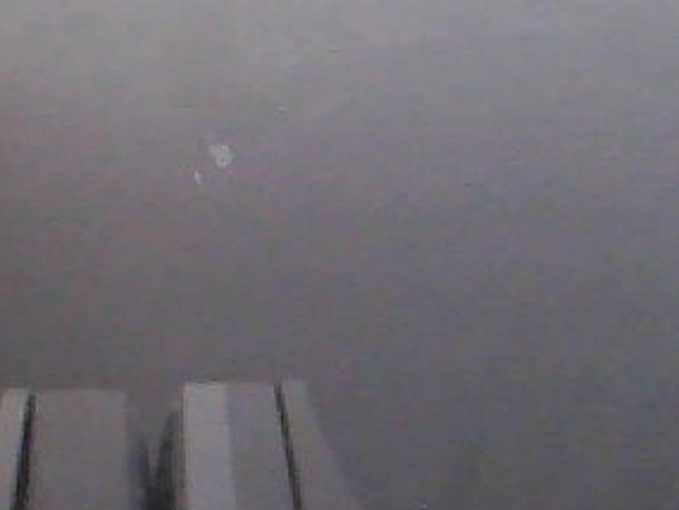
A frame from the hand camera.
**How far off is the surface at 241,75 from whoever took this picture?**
The camera is 44.8 cm from the surface at 241,75.

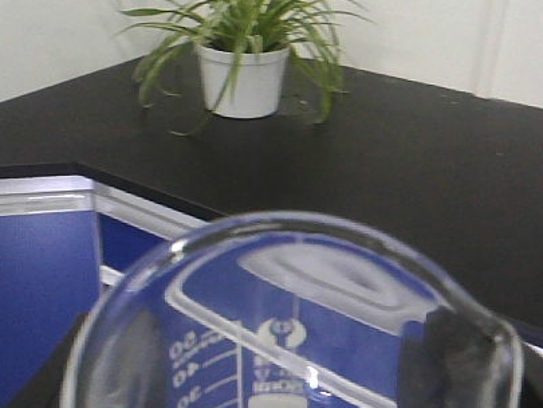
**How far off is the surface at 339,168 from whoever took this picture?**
The camera is 104.8 cm from the surface at 339,168.

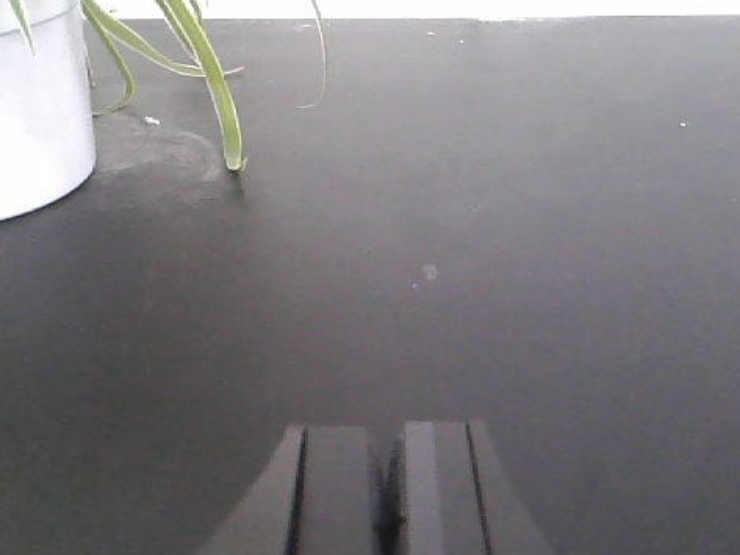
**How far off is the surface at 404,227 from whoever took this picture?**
The camera is 44.6 cm from the surface at 404,227.

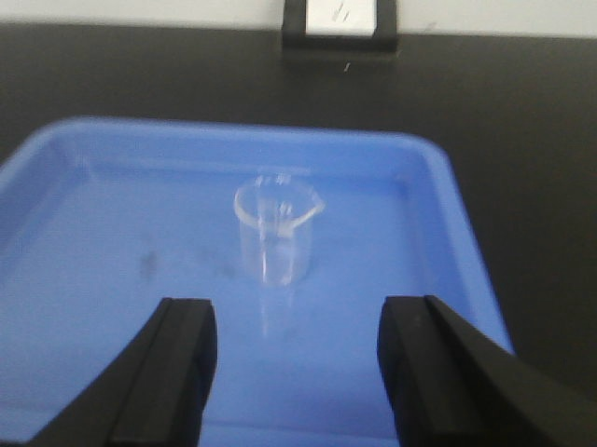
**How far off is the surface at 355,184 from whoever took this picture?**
The camera is 37.9 cm from the surface at 355,184.

